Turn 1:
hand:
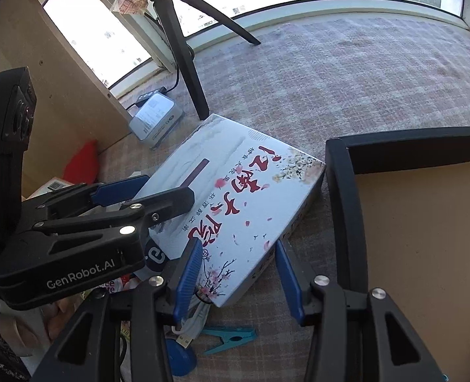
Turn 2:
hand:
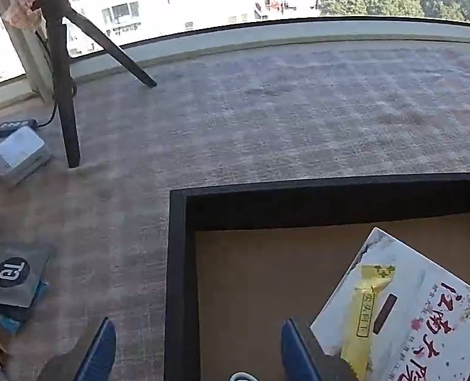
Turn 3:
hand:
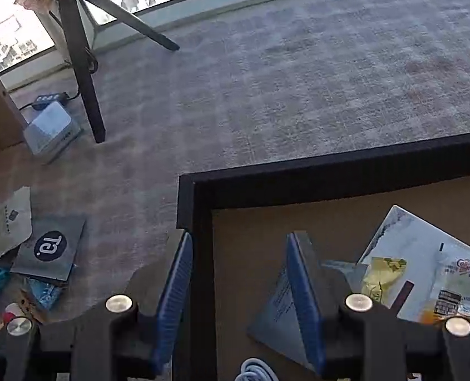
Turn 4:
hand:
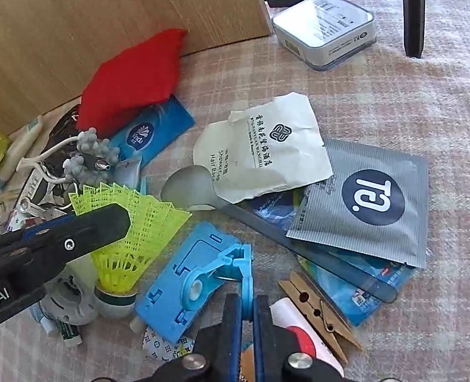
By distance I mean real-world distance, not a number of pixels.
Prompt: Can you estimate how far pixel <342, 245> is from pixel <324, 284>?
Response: 0.9 in

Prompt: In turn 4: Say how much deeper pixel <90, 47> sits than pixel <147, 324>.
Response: 4.6 in

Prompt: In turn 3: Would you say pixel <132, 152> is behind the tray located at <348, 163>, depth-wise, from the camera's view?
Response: yes

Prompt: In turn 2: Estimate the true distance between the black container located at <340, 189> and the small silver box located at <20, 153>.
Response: 13.4 in

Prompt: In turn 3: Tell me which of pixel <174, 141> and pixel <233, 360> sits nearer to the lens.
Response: pixel <233, 360>

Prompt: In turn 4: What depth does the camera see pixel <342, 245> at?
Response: 5.6 in

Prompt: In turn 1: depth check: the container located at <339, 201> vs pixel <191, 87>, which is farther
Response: pixel <191, 87>

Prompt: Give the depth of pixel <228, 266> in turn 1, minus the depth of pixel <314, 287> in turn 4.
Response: -1.3 in

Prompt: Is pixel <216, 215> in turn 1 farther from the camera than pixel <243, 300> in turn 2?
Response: no

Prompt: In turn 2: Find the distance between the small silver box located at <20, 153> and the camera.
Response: 14.6 in

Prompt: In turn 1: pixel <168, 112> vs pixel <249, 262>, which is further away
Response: pixel <168, 112>

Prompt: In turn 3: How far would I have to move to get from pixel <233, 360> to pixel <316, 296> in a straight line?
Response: 7.1 in

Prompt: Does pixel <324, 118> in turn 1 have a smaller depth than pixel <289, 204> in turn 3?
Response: yes

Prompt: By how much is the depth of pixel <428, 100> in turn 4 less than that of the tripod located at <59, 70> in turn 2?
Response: 6.6 in

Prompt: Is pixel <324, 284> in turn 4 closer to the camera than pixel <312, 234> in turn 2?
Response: yes

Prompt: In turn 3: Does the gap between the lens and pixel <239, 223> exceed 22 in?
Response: no

